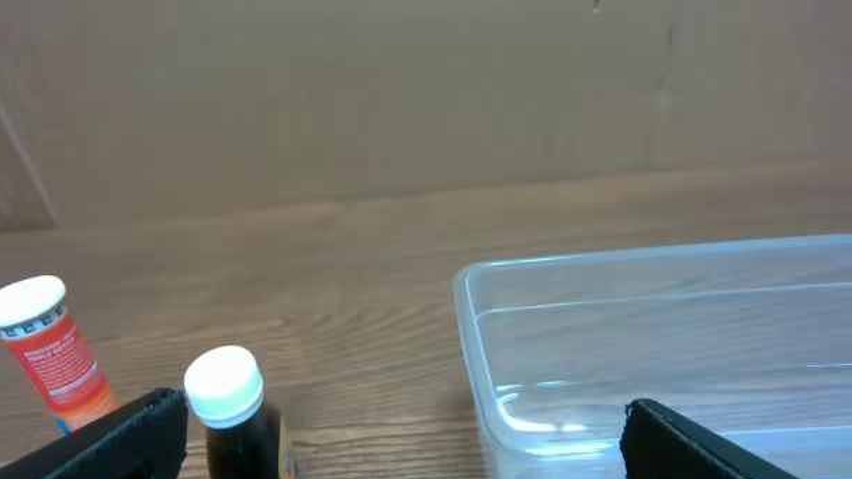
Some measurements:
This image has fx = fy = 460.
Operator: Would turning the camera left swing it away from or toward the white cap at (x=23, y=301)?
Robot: toward
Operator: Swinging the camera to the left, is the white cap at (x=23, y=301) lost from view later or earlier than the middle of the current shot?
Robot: later
